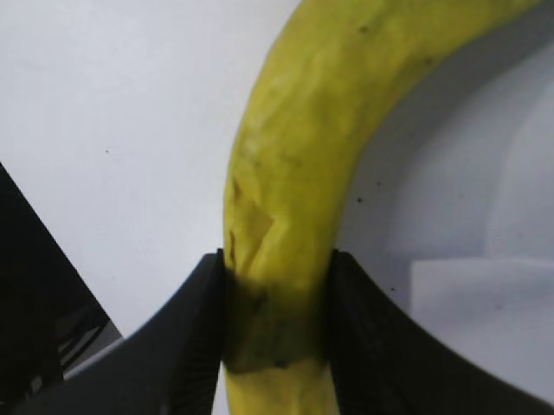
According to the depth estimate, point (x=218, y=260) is 110 mm from the camera.
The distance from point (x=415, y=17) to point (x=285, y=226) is 52 mm.
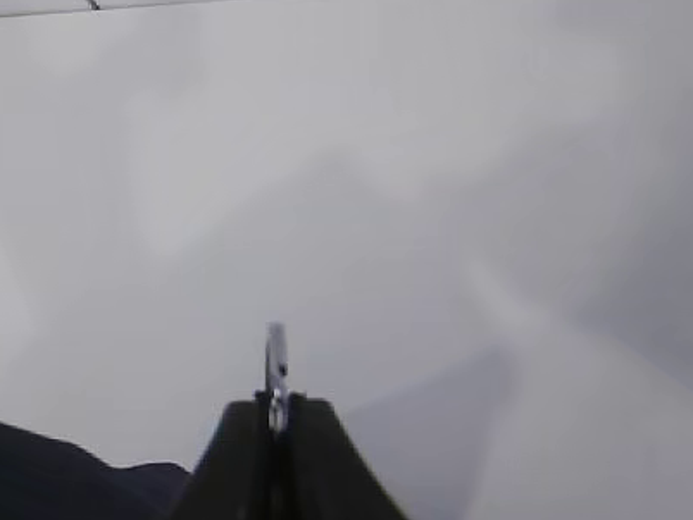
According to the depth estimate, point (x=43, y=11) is 597 mm from the camera.
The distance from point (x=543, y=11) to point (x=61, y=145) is 291 mm.
